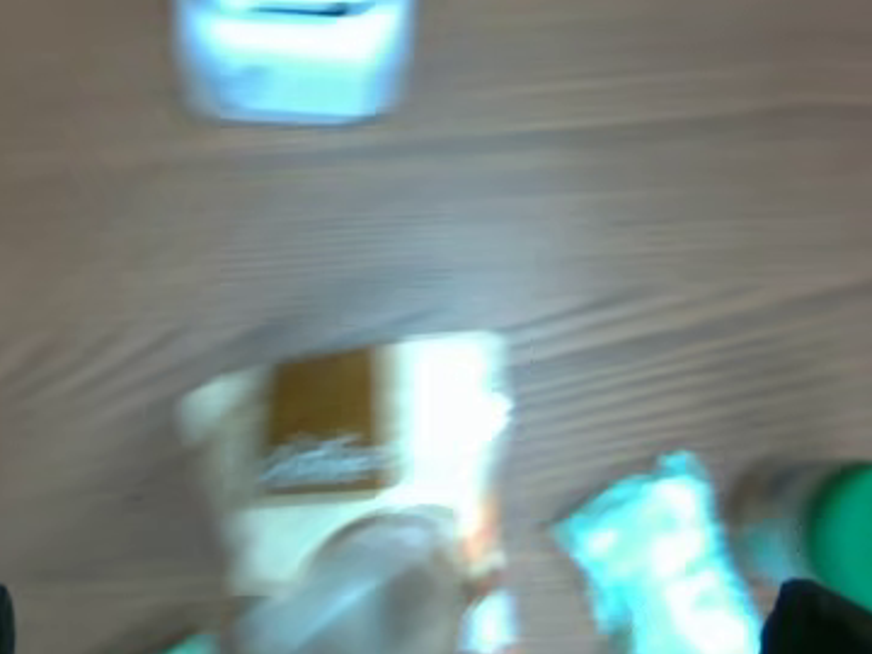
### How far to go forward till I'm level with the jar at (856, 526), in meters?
0.191 m

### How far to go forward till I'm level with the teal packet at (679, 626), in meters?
0.206 m

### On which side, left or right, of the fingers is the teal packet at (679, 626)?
Right

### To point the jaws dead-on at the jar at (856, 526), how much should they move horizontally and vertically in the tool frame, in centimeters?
Right by 20.1 cm, down by 14.5 cm

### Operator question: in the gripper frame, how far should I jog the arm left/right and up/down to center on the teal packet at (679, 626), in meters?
Right by 0.143 m, down by 0.218 m

